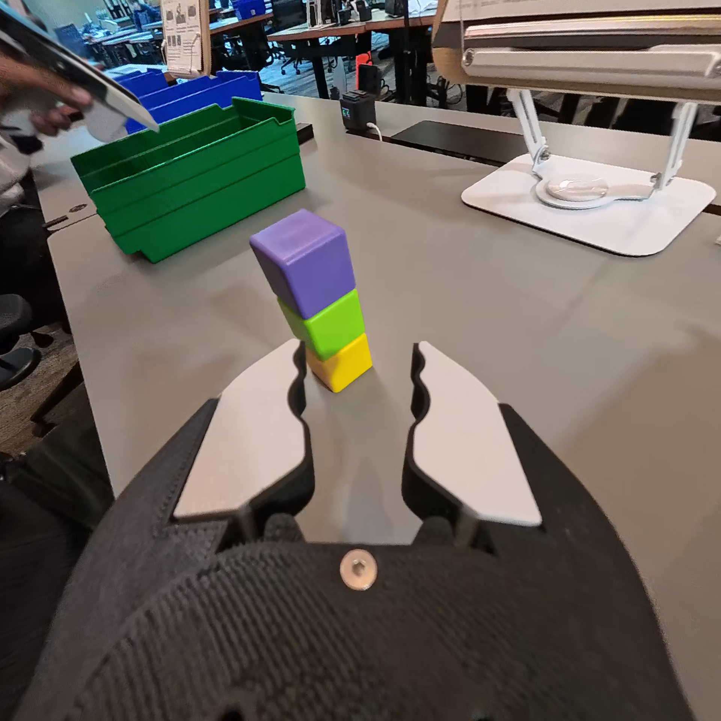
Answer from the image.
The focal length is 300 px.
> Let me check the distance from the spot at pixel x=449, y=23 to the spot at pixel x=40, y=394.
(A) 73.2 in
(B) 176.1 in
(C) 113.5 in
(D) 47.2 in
A
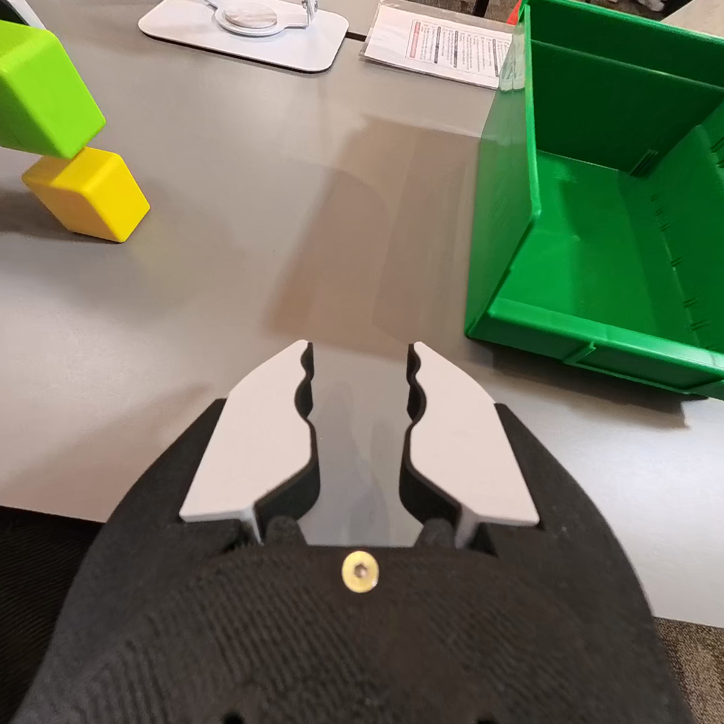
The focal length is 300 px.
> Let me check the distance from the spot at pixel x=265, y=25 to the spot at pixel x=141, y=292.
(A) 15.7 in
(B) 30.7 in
A
